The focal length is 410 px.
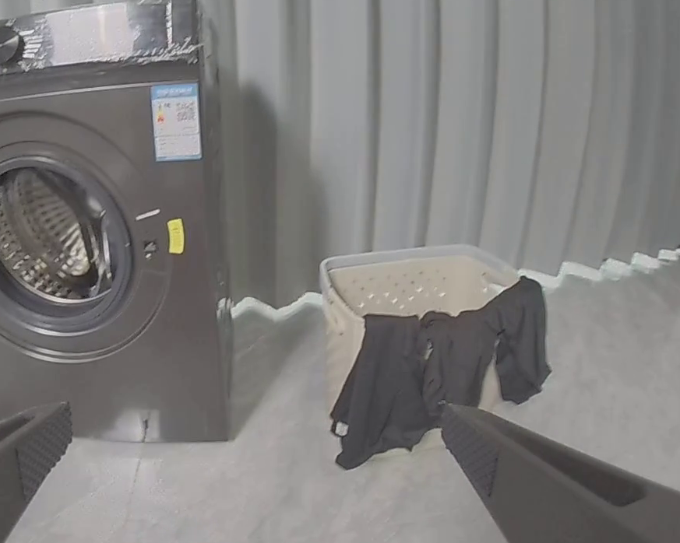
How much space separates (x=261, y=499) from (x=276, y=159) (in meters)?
0.828

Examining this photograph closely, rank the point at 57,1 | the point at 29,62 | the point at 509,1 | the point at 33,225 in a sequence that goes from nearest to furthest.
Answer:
1. the point at 29,62
2. the point at 33,225
3. the point at 57,1
4. the point at 509,1

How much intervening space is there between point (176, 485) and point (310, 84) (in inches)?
41.88

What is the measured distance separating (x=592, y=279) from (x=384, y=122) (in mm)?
1102

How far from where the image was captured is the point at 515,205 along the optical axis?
135.5 cm

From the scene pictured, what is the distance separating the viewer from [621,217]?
1.553m

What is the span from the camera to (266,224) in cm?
117.8

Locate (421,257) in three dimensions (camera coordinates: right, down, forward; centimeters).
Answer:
(18.4, -3.0, 92.9)

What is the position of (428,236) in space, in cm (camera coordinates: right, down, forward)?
(30.1, -11.5, 138.6)

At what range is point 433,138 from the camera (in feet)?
4.013

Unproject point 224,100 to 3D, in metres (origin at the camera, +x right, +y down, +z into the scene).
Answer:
(-0.304, -0.464, 1.006)

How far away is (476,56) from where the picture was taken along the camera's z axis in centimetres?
110.8

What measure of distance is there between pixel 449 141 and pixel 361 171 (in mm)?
318

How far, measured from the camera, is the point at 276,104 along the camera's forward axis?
3.346ft

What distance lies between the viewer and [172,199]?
0.566m

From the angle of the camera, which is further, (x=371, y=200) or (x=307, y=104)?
(x=371, y=200)

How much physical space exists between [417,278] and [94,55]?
781mm

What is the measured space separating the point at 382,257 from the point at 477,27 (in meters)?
0.774

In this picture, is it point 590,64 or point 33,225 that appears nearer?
point 33,225

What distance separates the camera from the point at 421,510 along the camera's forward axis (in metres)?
0.720

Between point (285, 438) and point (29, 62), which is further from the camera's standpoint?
point (285, 438)

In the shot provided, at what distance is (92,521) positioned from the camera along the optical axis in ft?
1.961

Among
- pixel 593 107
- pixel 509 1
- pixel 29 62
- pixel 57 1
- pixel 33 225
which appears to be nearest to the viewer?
pixel 29 62
